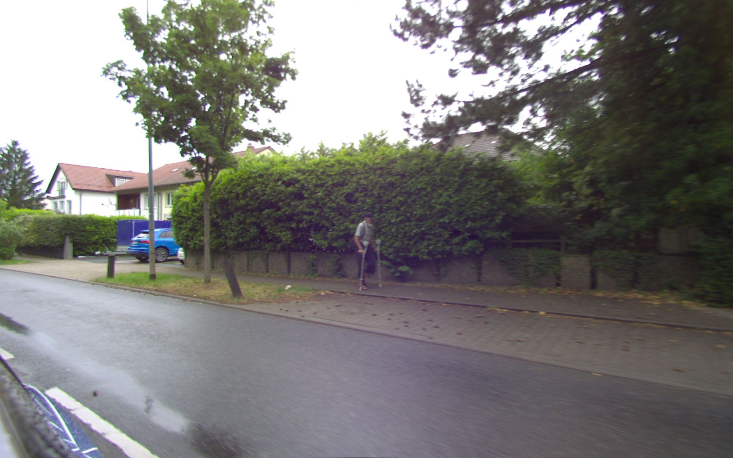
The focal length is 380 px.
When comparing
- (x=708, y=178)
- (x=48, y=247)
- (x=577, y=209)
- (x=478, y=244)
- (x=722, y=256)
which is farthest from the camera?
(x=48, y=247)

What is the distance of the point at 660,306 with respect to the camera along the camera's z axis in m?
5.71

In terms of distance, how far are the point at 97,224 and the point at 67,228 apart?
5.24 ft

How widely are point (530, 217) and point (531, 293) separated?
1.62 metres

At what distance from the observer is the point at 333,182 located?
10081 millimetres

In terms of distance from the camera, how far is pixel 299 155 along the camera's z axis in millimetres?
13371

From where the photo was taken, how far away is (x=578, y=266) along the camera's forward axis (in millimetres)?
7288

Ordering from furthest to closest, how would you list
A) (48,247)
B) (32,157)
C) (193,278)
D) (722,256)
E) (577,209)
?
(32,157), (48,247), (193,278), (577,209), (722,256)

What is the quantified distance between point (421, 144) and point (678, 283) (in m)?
5.73

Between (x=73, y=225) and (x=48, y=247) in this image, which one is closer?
(x=73, y=225)

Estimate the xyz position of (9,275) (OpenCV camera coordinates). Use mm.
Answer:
(-13566, 1802, 14718)

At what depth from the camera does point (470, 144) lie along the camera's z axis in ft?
27.9

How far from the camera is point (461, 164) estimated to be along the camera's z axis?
834 centimetres

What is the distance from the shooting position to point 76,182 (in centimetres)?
4895

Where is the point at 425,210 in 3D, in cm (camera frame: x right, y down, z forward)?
(146, -39, 866)

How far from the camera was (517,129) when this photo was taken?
5.06 m

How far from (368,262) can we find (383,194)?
173 centimetres

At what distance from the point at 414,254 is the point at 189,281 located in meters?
6.22

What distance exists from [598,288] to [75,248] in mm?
26891

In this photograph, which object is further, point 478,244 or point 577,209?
point 478,244

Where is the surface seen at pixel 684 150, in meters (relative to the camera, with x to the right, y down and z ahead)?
(5.03, -1.17, 5.91)

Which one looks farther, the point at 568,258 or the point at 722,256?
the point at 568,258

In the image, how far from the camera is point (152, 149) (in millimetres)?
11658
